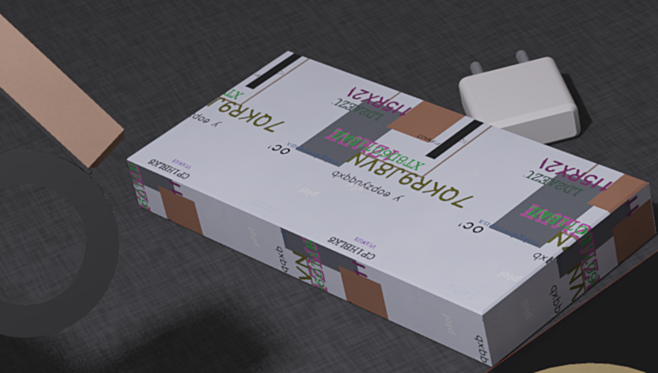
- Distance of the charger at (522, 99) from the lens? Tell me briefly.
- Looks like 0.928 metres.
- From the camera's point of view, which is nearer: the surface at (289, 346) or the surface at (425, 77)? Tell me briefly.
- The surface at (289, 346) is nearer the lens.
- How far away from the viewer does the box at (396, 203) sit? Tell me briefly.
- It's about 0.871 metres away.
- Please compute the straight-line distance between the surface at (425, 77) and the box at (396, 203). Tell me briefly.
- Around 0.126 metres, point to point.
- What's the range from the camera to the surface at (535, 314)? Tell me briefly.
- It's roughly 0.829 metres from the lens.
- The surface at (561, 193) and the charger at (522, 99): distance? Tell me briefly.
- Approximately 0.080 metres.
